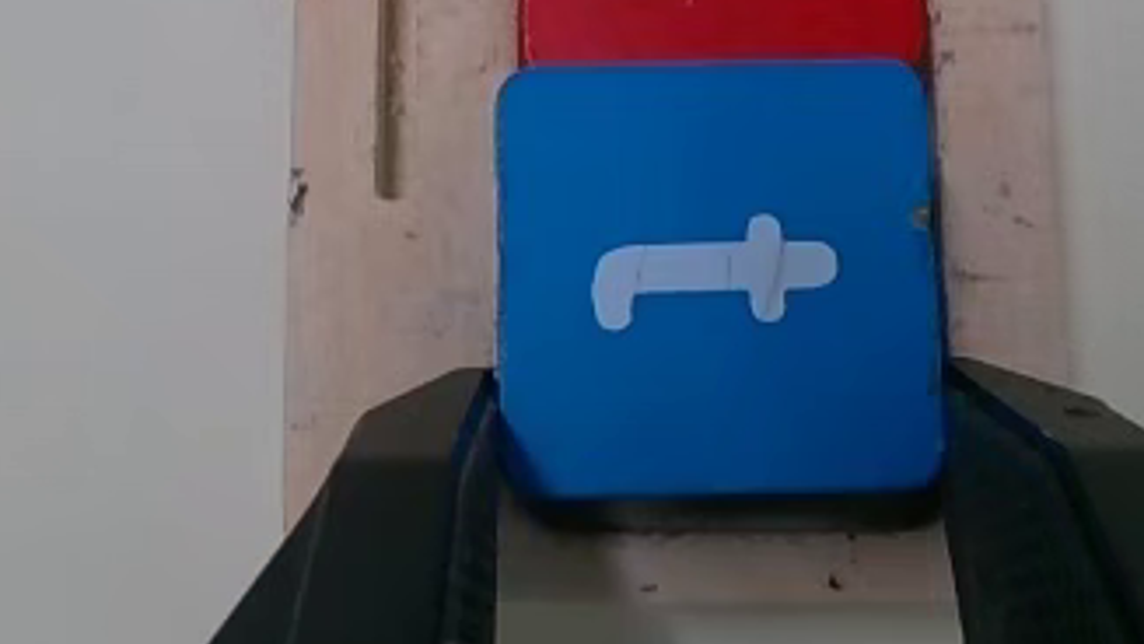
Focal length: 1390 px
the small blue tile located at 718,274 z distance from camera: 10 cm
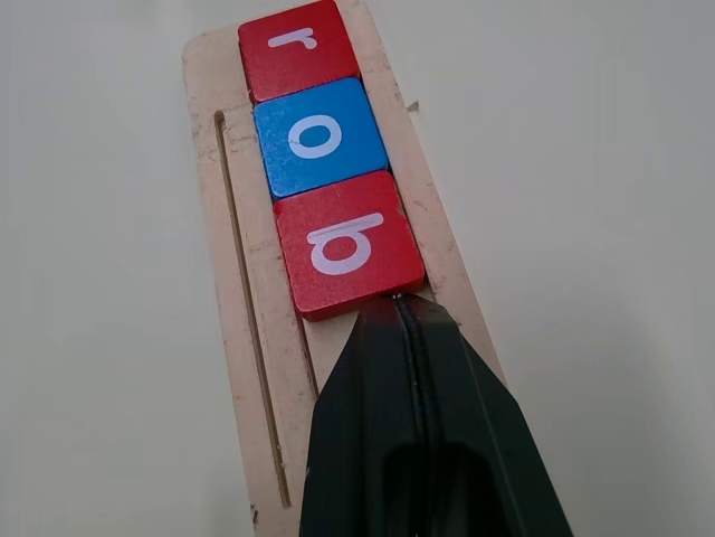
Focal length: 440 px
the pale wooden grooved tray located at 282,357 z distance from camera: 10 cm
